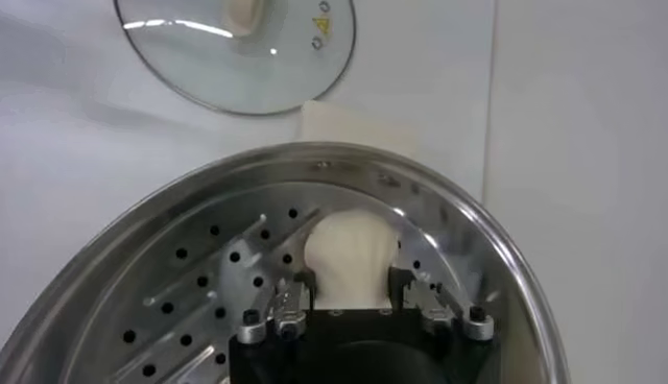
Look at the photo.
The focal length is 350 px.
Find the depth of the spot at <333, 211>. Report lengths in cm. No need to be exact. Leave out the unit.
26
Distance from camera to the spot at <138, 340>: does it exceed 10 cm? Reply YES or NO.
YES
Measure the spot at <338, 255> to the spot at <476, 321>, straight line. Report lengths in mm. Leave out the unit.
109
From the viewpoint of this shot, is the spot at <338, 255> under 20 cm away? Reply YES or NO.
NO
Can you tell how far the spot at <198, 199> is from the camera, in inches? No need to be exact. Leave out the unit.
9
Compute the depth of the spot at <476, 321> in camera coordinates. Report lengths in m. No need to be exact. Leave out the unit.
0.15
